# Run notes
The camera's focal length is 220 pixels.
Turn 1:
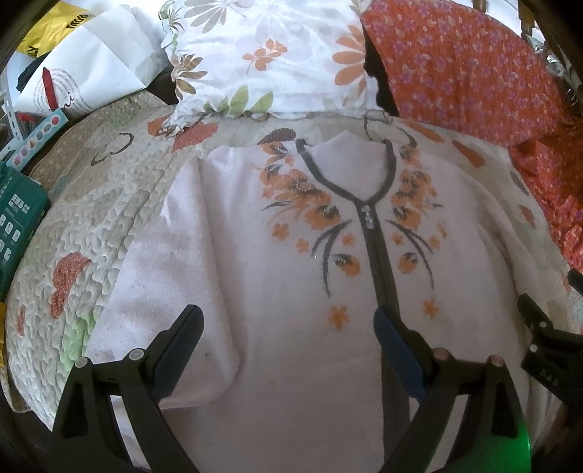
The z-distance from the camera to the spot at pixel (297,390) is 5.2 inches.
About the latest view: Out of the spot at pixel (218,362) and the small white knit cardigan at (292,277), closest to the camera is the spot at pixel (218,362).
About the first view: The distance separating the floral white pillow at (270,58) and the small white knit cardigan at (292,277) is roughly 14.6 inches.
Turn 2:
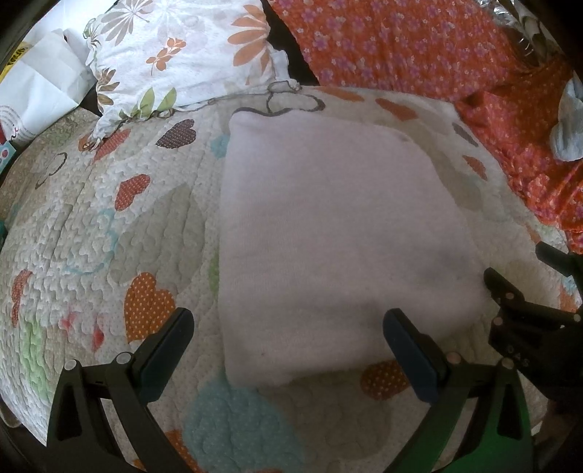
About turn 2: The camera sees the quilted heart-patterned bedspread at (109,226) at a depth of 8.0 inches.
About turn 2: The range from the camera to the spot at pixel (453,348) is 5.3 inches.
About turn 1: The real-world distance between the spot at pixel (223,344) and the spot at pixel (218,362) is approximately 0.6 inches.
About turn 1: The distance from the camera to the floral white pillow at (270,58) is 11.6 inches.
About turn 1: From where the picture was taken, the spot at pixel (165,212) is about 8.2 inches away.
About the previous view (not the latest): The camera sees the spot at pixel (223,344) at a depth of 5.8 inches.
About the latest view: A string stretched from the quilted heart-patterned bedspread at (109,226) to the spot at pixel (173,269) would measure 5.0 inches.
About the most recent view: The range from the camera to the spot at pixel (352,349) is 4.1 inches.
